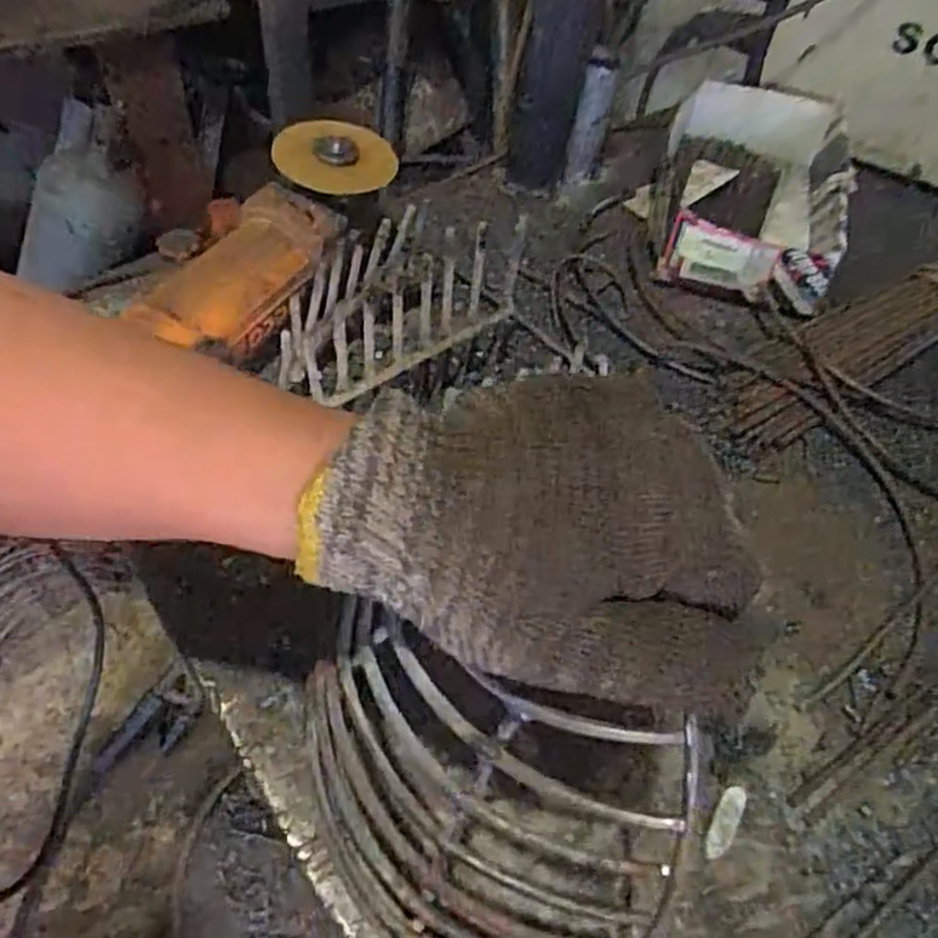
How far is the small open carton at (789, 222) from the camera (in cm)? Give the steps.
Opposite edges: (800, 94), (749, 300)
Physical size ≈ 17.9 cm
Size in pixels = sqrt((800 - 749)^2 + (300 - 94)^2) = 212 px
Focal length ≈ 800 px
Depth = focal length * physical size / size in pixels = 800 * 17.9 / 212 = 67.5 cm
